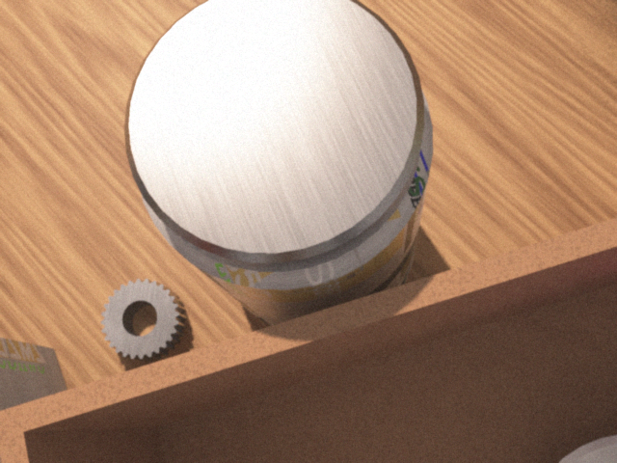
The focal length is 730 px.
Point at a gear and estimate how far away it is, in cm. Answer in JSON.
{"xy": [125, 313], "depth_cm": 30.8}
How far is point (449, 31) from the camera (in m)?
0.336
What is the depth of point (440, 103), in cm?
32.8
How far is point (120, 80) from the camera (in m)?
0.347
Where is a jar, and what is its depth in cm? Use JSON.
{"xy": [283, 150], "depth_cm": 17.8}
